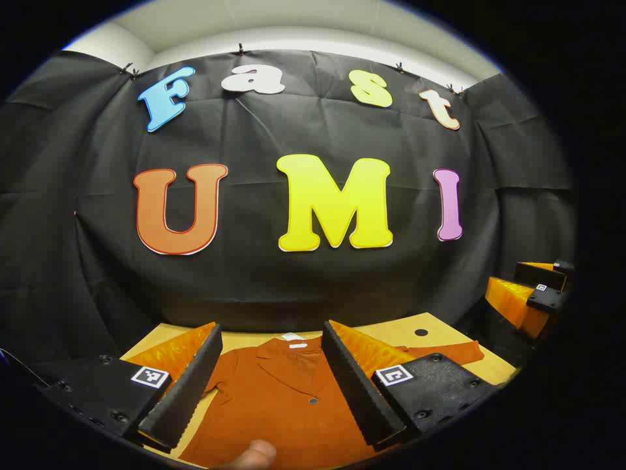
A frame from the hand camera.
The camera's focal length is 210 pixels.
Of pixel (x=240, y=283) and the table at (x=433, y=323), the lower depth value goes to pixel (x=240, y=283).
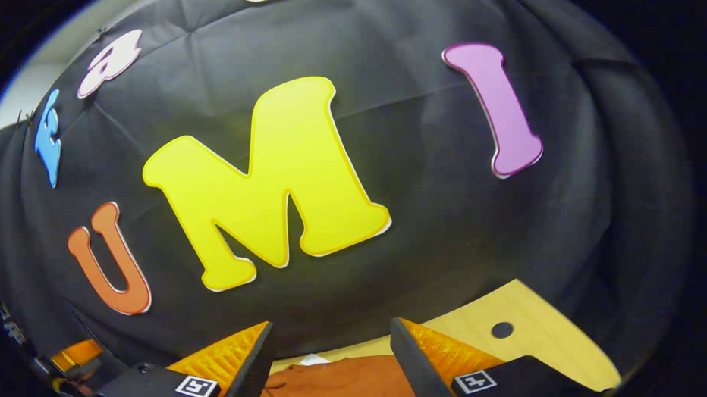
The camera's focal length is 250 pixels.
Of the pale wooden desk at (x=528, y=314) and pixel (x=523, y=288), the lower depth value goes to the pale wooden desk at (x=528, y=314).
